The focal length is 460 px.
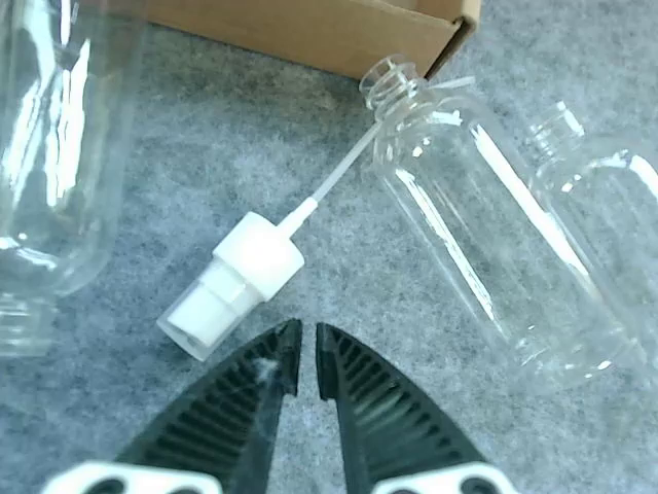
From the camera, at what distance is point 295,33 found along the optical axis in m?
0.148

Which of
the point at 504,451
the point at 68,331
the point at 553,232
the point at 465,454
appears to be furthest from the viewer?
the point at 553,232

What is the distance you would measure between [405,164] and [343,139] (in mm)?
23

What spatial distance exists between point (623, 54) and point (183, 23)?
0.184 m

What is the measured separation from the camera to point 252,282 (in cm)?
12.5

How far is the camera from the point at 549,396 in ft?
0.514

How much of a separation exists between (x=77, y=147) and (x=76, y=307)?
47 millimetres

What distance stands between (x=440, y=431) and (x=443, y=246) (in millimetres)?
84

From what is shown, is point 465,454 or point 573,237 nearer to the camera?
point 465,454

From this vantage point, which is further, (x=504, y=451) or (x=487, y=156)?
(x=487, y=156)

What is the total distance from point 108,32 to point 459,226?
13.2 cm

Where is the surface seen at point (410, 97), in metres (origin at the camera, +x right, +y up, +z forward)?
(0.022, 0.047, 0.145)

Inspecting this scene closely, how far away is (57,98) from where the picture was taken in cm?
14.0

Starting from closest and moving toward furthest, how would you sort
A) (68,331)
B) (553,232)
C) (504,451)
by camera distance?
(68,331) → (504,451) → (553,232)

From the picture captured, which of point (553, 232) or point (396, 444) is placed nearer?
point (396, 444)

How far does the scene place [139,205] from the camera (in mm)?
139

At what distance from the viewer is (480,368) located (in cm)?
15.3

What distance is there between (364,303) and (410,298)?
0.016 meters

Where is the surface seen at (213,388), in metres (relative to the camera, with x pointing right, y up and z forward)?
(-0.026, -0.029, 0.095)

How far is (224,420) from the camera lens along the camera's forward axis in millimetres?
87

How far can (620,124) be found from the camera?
19.2cm

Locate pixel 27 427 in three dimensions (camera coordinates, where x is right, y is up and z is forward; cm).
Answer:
(-8.1, -4.6, 11.9)

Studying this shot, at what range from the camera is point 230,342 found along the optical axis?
136mm
